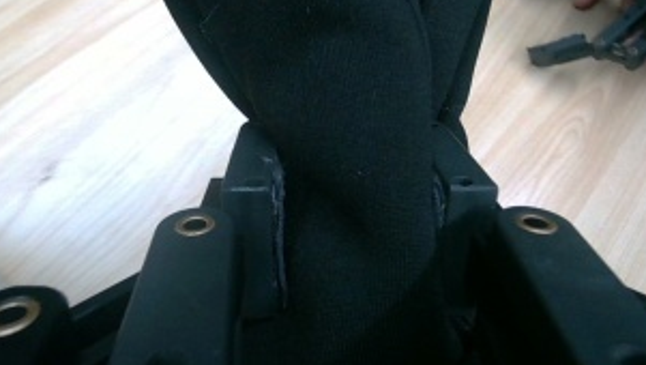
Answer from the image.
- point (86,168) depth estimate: 282 mm.
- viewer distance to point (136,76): 308 mm.
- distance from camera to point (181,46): 321 mm.
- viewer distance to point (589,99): 376 mm.
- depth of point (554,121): 362 mm.
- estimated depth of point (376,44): 85 mm.
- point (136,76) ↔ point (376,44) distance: 265 mm.
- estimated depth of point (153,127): 299 mm.
